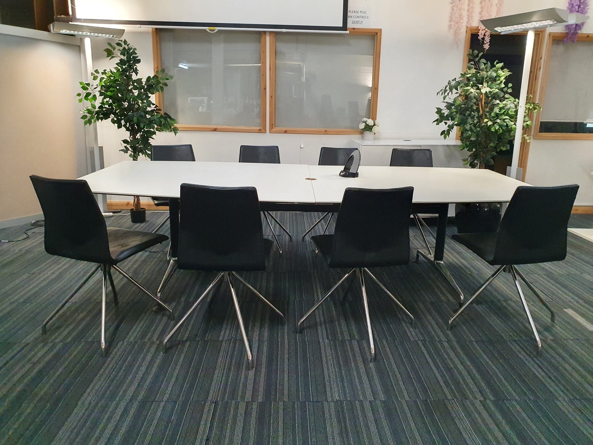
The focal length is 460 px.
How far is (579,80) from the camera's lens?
18.6 feet

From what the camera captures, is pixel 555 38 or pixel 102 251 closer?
pixel 102 251

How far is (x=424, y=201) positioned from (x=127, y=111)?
11.7 ft

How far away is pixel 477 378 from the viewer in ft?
7.82

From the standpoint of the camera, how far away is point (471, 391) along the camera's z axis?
7.48 ft

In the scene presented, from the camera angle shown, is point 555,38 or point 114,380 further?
point 555,38

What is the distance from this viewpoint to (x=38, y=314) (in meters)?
2.97

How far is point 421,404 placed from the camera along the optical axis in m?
2.18

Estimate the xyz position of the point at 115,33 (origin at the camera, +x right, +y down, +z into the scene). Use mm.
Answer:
(-1889, -1978, 4801)

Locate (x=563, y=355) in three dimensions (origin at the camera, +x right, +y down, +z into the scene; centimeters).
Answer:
(152, 76, 261)

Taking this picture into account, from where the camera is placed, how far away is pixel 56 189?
2.39m

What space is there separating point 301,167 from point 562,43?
12.9ft

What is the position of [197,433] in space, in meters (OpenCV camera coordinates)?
(-0.42, 0.90, 1.97)

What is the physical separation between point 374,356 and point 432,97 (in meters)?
4.12

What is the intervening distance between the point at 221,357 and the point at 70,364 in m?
0.79

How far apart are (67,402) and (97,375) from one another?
8.9 inches

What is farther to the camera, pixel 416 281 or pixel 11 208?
pixel 11 208

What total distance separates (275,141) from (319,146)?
56cm

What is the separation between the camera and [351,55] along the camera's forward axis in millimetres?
5664

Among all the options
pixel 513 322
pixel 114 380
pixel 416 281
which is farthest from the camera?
pixel 416 281

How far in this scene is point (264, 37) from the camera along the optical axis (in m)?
5.50

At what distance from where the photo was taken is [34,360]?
8.07 feet

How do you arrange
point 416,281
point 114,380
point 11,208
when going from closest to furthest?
point 114,380 < point 416,281 < point 11,208
